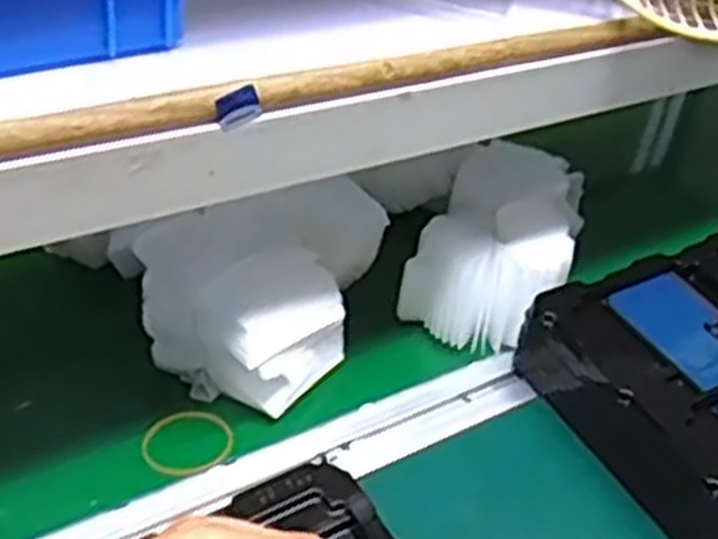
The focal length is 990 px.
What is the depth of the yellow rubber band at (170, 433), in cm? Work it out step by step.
Edges: (140, 444), (234, 444)
Actual size ≈ 5.1 cm
Size in pixels = 234 - 140 = 94 px
Distance = focal length × actual size / size in pixels = 990 × 5.1 / 94 = 53.7 cm
